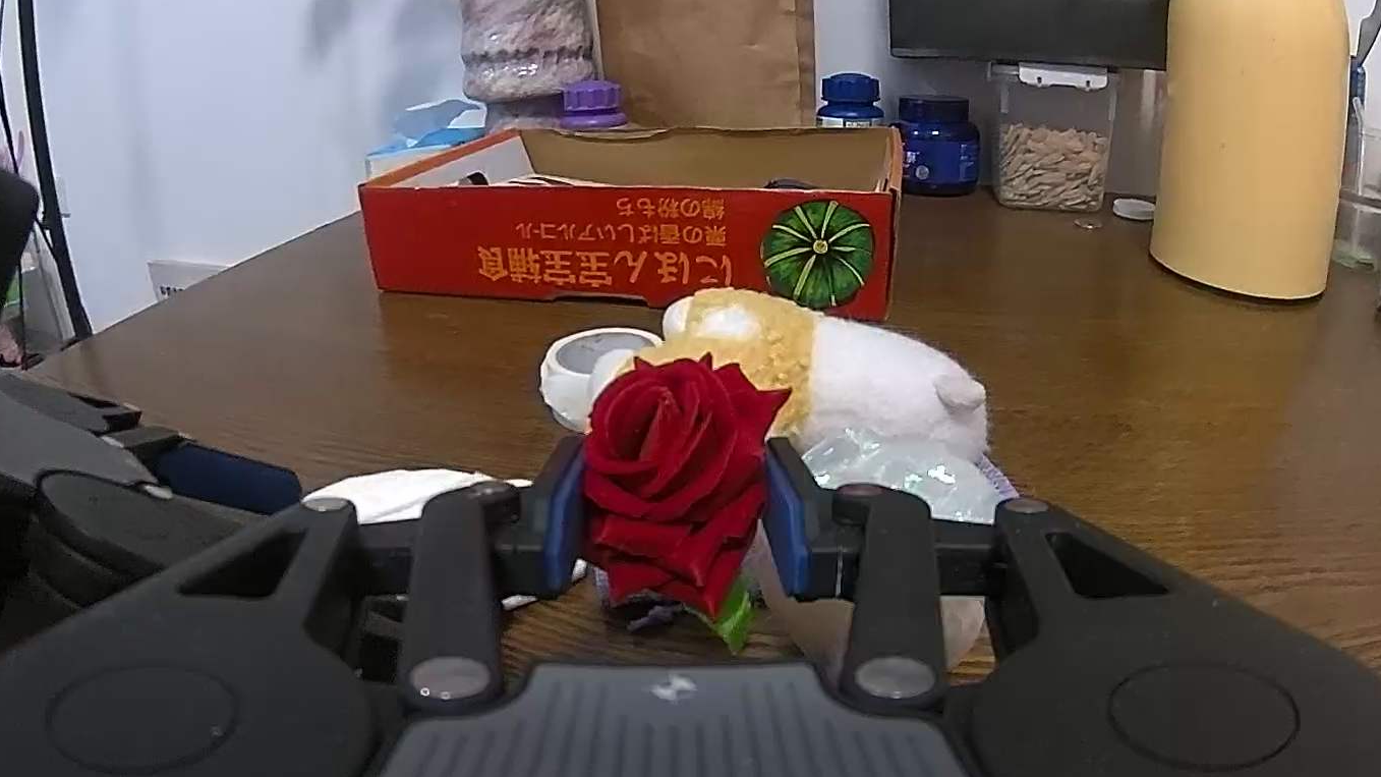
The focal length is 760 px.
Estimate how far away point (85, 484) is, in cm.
12.3
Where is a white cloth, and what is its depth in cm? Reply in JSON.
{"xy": [394, 495], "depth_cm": 21.0}
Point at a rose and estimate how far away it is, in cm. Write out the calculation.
Pixel: (676, 435)
Opposite edges: (647, 591), (699, 360)
Size in pixels = sqrt((699 - 647)^2 + (591 - 360)^2) = 237 px
Real size ≈ 4.2 cm
Depth = focal length * real size / size in pixels = 760 * 4.2 / 237 = 13.5 cm
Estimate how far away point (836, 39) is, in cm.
70.3
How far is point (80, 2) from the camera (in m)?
1.033
